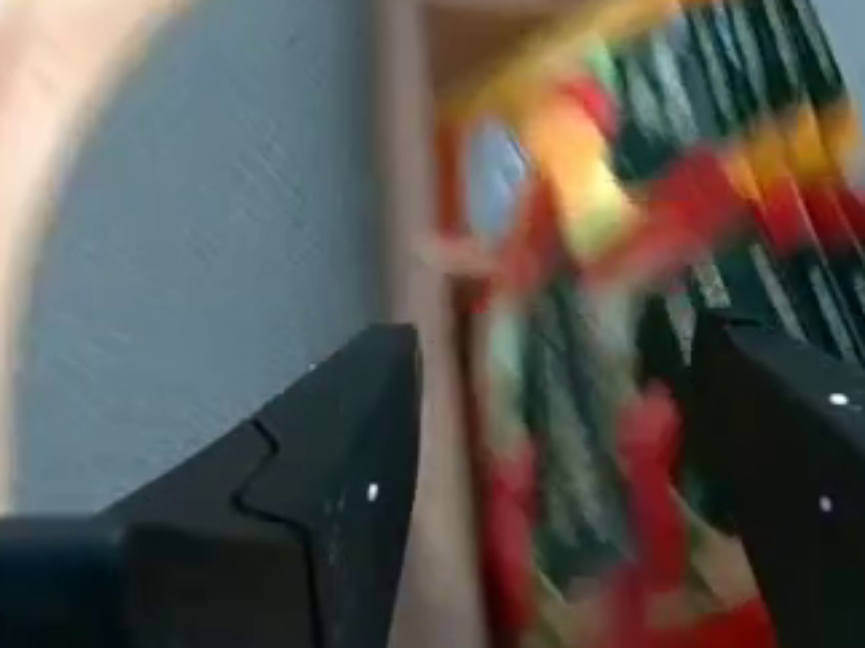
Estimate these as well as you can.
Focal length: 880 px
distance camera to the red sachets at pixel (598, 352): 13.4 centimeters
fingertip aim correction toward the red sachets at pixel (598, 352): right: 0.6 centimeters, down: 1.4 centimeters
